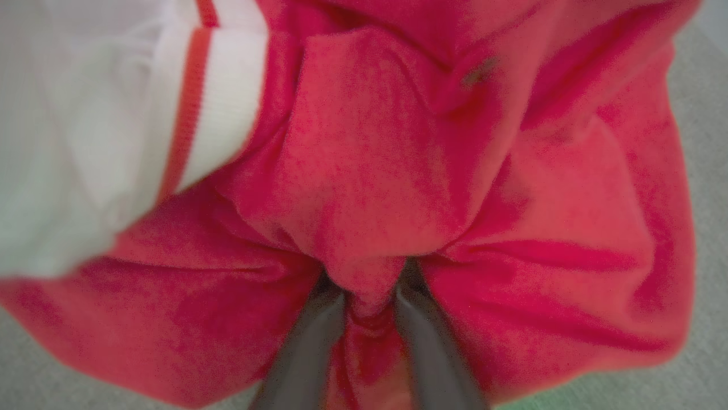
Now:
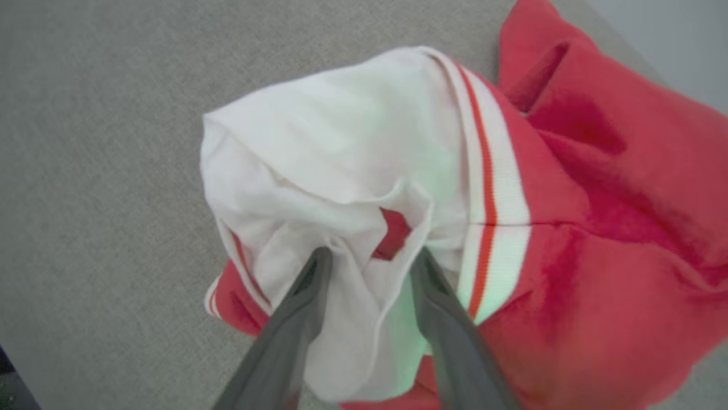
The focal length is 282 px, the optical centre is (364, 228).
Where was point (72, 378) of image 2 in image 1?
out of view
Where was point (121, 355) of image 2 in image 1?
out of view
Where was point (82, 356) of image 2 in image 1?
out of view
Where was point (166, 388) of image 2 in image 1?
out of view
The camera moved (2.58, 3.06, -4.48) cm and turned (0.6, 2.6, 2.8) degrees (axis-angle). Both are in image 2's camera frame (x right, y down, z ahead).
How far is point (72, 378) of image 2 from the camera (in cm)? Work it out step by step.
Same point in image 1: out of view, so can't triangulate
Estimated depth ≈ 13.7 cm
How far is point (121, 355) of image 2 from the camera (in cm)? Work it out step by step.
Same point in image 1: out of view, so can't triangulate
Estimated depth ≈ 13.6 cm
